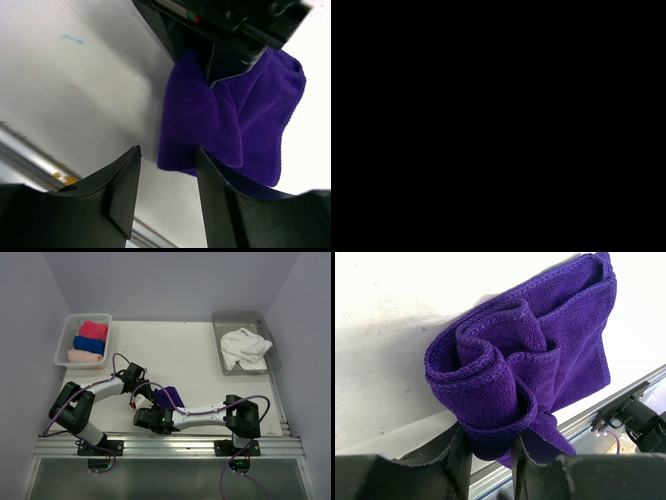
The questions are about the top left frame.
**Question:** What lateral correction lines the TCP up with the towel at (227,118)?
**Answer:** right: 4.8 centimeters

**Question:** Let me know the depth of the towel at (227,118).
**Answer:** 16.3 centimeters

